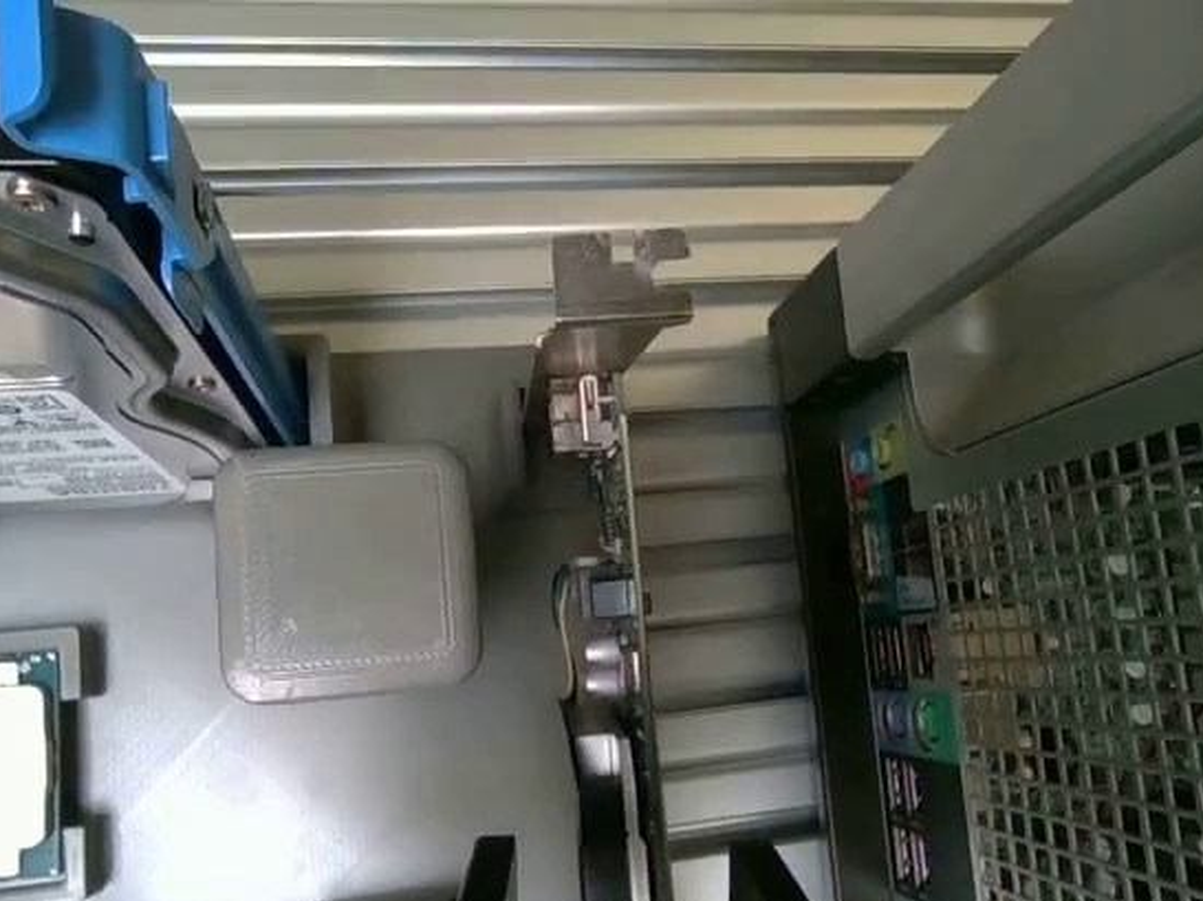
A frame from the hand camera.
What would you say the width of the grey square block is? A rough figure will do.

~3 centimeters.

Compare the depth of the grey tray and the grey square block; which is closer to the camera?

The grey square block.

how far the grey square block at (344,573) from the gpu at (618,884)
A rough figure will do.

~9 centimeters.

Now determine: the blue caddy or the gpu, which is farther from the camera?

The gpu.

